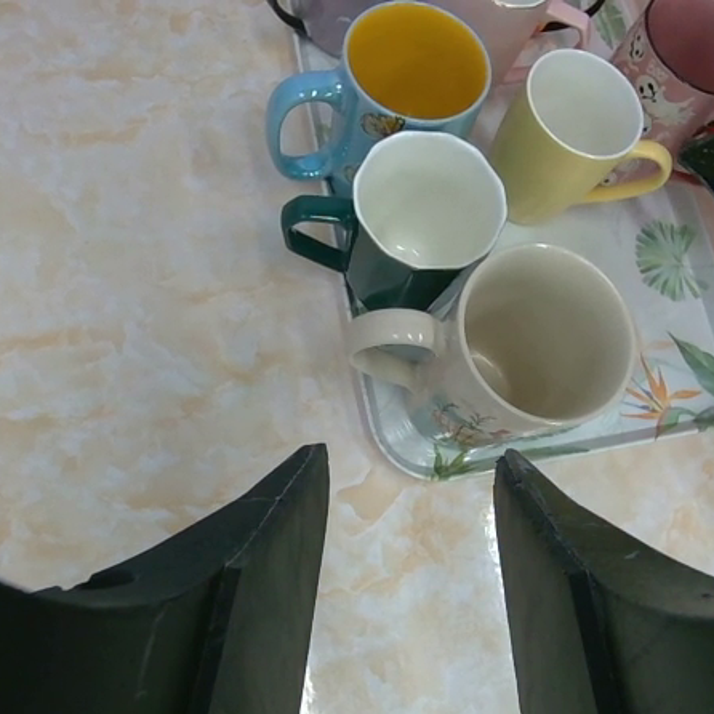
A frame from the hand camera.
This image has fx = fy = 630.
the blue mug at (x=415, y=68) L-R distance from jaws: 0.3 cm right
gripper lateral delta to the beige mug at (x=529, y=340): 7.3 cm right
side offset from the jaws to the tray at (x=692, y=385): 21.9 cm right
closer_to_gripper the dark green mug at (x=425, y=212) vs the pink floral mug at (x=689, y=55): the dark green mug
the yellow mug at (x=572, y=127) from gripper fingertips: 35.3 cm
